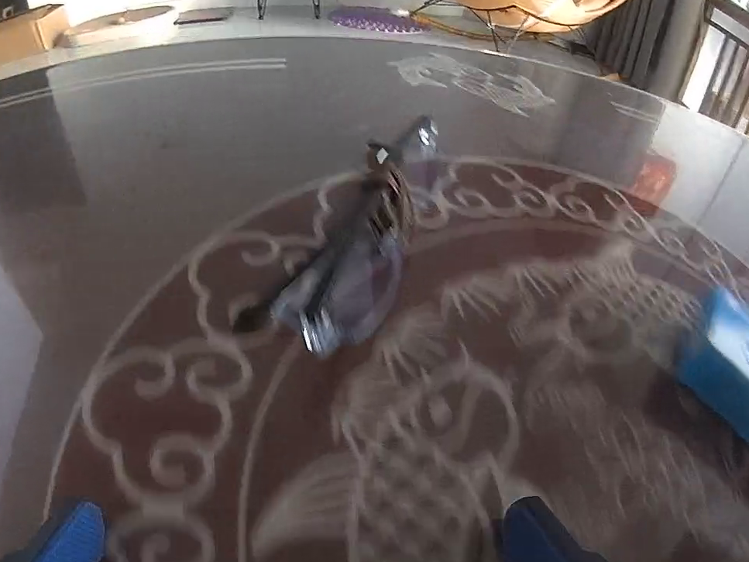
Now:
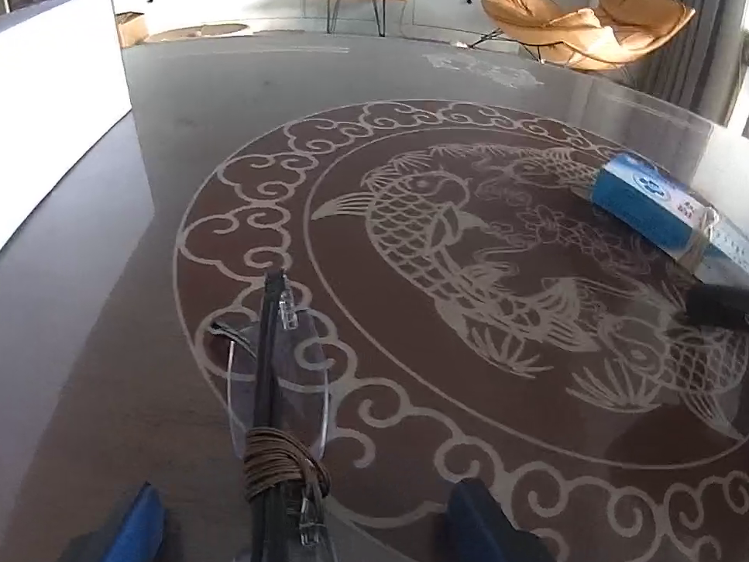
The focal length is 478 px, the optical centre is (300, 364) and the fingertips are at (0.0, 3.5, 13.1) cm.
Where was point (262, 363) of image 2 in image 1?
out of view
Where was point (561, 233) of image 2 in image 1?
[646, 479]
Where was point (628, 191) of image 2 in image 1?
[731, 375]
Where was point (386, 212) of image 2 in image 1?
[383, 515]
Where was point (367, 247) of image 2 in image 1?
out of view
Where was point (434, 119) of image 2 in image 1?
[434, 211]
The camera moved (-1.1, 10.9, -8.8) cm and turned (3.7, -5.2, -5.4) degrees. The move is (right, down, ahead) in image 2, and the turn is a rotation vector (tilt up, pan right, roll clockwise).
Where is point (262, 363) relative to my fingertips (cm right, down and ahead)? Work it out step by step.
Match in image 1: out of view, so can't triangulate
Estimated depth ~ 13.6 cm
Right of the camera = (x - centre x) * depth / focal length = (262 - 300) * 13.6 / 478 = -1.1 cm
Down from the camera = (y - centre y) * depth / focal length = (363 - 364) * 13.6 / 478 = 0.0 cm
Offset = (right, down, depth) - fingertips = (-1.1, 0.0, 13.6) - (0.0, 3.5, 13.1) = (-1.1, -3.5, 0.5) cm
Between the fingers? no
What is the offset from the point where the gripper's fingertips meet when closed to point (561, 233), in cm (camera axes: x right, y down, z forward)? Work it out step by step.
Match in image 1: (646, 479)
Lens distortion: too large to triangulate
Estimated depth ~ 18.5 cm
Right of the camera ~ 11.7 cm
Down from the camera ~ -5.9 cm
Offset = (right, down, depth) - fingertips = (11.7, -5.9, 18.5) - (0.0, 3.5, 13.1) = (11.7, -9.4, 5.4) cm
Between the fingers? no
